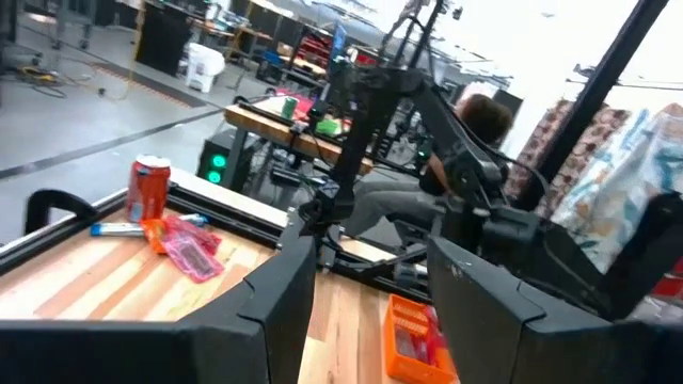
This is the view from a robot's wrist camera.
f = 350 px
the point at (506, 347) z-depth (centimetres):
6.5
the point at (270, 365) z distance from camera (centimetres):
6.0
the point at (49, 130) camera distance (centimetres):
261.4
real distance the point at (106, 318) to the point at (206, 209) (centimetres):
33.2
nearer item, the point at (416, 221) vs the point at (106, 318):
point at (106, 318)
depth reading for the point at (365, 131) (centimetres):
65.7
